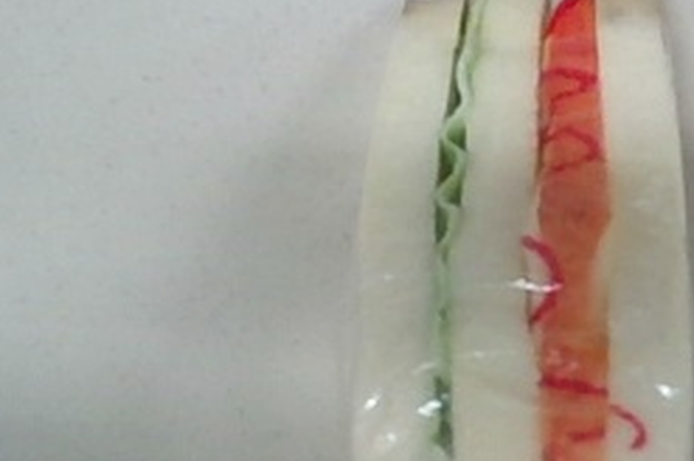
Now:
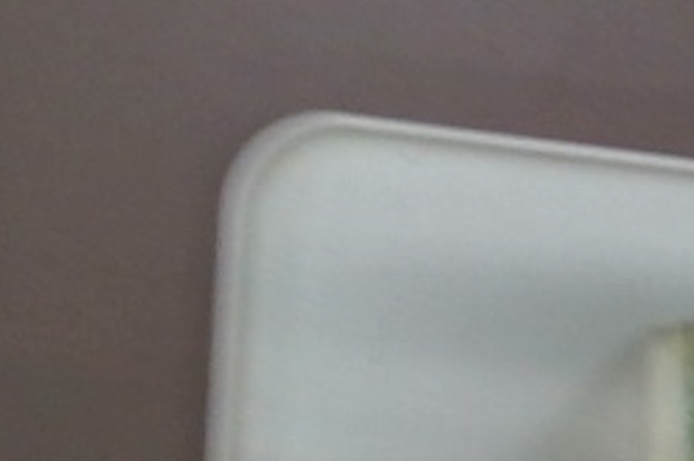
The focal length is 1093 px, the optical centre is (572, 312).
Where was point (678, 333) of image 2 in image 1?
[439, 4]
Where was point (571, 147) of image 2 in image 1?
out of view
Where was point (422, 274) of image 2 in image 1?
out of view
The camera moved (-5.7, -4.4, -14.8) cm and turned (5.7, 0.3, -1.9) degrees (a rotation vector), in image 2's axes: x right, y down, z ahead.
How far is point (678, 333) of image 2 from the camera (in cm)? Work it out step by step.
Match in image 1: (439, 4)
Lens distortion: small
Without the rotation = (439, 4) rotated by (-5.7, -0.3, 1.9) degrees = (445, 114)
Disparity in x = 445 − 678 = -233 px
Pixels from centre = 445 − 572 = -127 px
Depth = (focal length × move right − pixels from centre × move ahead) / disparity = (1093 × (-5.7) − (-127) × (-14.8)) / (-233) = (-6230.1 − 1879.6) / (-233) = -8109.7 / (-233) = 34.8 cm
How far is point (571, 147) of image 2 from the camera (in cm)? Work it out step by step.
Match in image 1: out of view, so can't triangulate
Depth ≈ 33.7 cm
